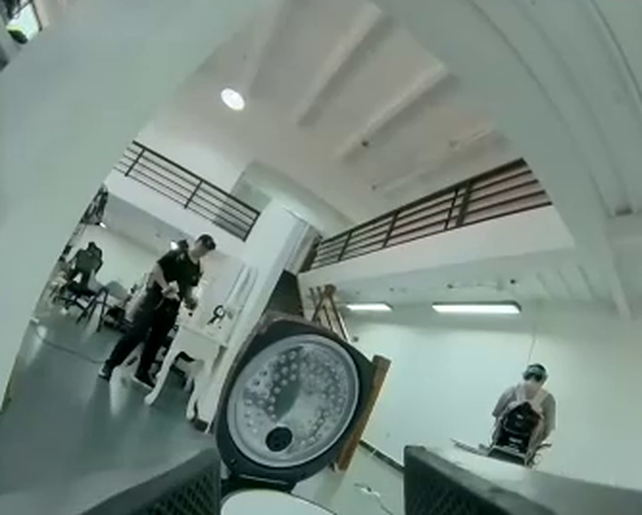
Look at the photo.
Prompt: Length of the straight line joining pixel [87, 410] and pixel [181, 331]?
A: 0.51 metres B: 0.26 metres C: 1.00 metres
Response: C

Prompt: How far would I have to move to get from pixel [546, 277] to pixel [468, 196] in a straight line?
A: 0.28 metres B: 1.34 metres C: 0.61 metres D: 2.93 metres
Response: B

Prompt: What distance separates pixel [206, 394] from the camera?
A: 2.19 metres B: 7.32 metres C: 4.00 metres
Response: A

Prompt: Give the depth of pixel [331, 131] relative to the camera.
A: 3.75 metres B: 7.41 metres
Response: B

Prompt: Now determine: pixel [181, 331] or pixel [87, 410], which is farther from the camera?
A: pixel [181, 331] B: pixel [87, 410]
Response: A

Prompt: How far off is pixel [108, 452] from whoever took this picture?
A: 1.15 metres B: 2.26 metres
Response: A

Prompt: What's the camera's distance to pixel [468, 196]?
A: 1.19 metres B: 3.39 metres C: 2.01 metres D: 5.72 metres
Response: B

